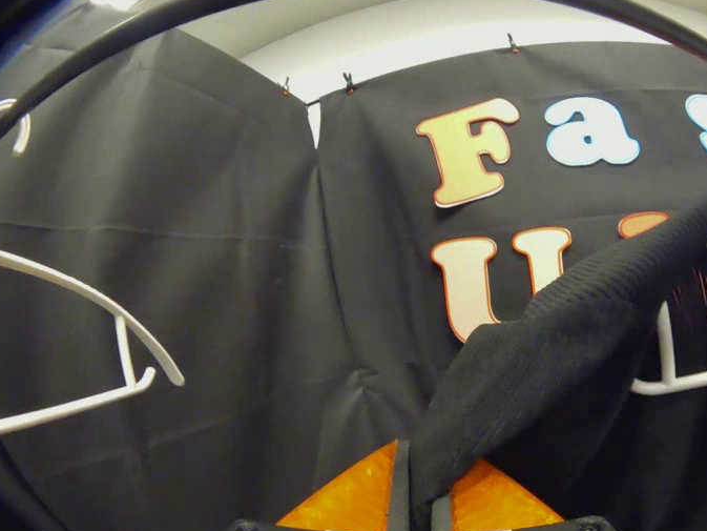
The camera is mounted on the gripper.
Out of point (628, 287) and point (268, 284), which one is the farther away? Return JSON. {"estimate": "point (268, 284)"}
Where along the depth axis is point (254, 407), counting from the camera? In mm, please. Return JSON. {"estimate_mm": 592}
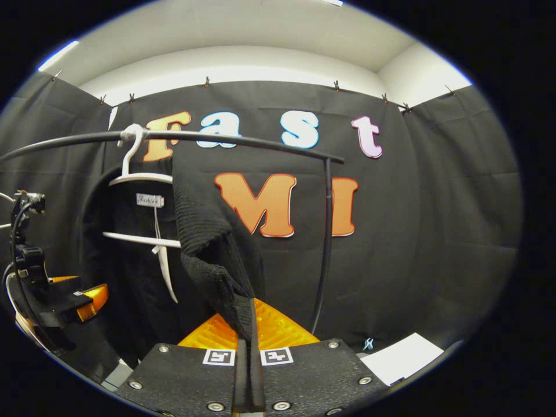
Out of point (242, 79) and point (329, 189), which one is the farther away? Return JSON. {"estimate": "point (242, 79)"}
Where along the depth axis is point (189, 125), counting from the camera? In mm, please. Return JSON. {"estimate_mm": 861}
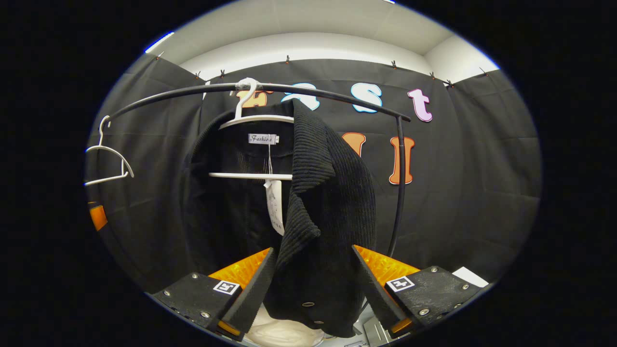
Out of point (422, 97) and point (207, 219), which one is the farther away? Return JSON. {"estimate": "point (422, 97)"}
Where along the depth axis is point (256, 263), counting from the camera? In mm, please. Return JSON. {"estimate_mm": 102}
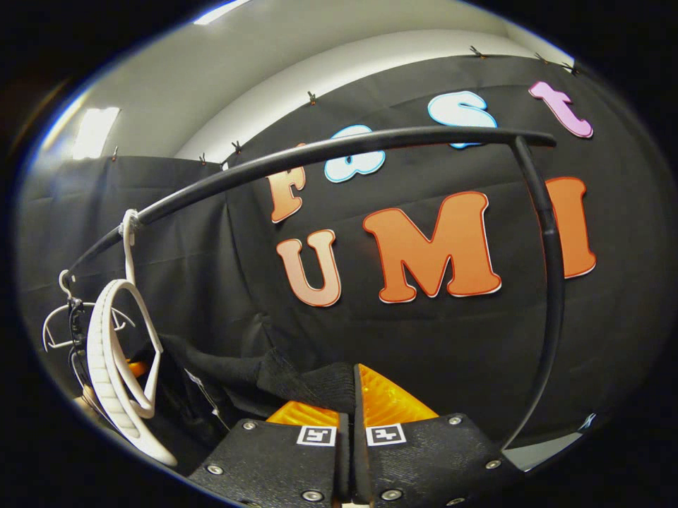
Out of point (496, 305) and point (338, 186), which one is the farther away? Return JSON. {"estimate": "point (338, 186)"}
Where along the depth axis is point (489, 149), counting from the camera? In mm, please. Return JSON. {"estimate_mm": 484}
